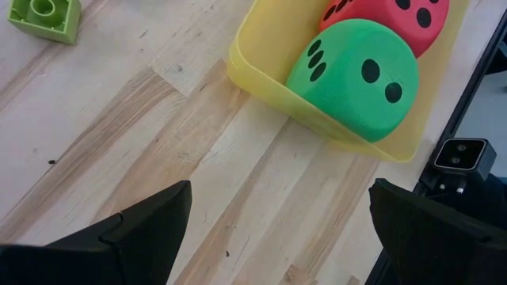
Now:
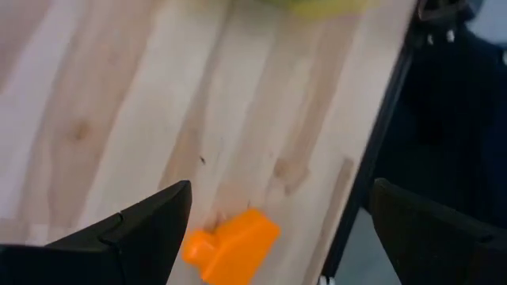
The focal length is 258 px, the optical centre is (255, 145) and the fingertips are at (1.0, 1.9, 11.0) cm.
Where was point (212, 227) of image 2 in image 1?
out of view
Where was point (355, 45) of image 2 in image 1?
[376, 176]
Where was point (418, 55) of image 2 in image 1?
[430, 194]
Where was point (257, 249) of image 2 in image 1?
out of view
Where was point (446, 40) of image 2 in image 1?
[456, 191]
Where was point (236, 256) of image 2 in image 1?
out of view
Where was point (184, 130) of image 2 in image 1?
[219, 225]
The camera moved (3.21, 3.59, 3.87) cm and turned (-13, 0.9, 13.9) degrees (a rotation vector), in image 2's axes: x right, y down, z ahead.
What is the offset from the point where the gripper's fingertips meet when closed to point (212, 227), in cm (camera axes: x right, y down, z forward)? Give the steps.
In image 1: out of view, so can't triangulate
Estimated depth ≈ 22.5 cm
Right of the camera = (x − centre x) × depth / focal length = (212 − 255) × 22.5 / 258 = -3.8 cm
Down from the camera = (y − centre y) × depth / focal length = (227 − 145) × 22.5 / 258 = 7.2 cm
From the fingertips = (right, down, depth) − fingertips = (-3.8, 7.2, 22.5) − (1.0, 1.9, 11.0) = (-4.8, 5.3, 11.5) cm
If I closed now, would that point be between the fingertips? no
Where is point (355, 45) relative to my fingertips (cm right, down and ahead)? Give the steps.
In image 1: (376, 176)
Lens distortion: small
With the camera's turn undone = (376, 176) rotated by (13, -0.9, -13.9) degrees = (369, 88)
Disparity in y = 88 − 45 = 43 px
Pixels from centre = 88 − 145 = -57 px
Depth = (focal length × move down − pixels from centre × move ahead) / disparity = (258 × 3.59 − (-57) × 3.87) / 43 = (926.22 − (-220.59)) / 43 = 1146.81 / 43 = 26.7 cm
Right of the camera = (x − centre x) × depth / focal length = (355 − 255) × 26.7 / 258 = 10.3 cm
Down from the camera = (y − centre y) × depth / focal length = (45 − 145) × 26.7 / 258 = -10.3 cm
From the fingertips = (right, down, depth) − fingertips = (10.3, -10.3, 26.7) − (1.0, 1.9, 11.0) = (9.3, -12.2, 15.7) cm
If I closed now, would that point be between the fingertips? no
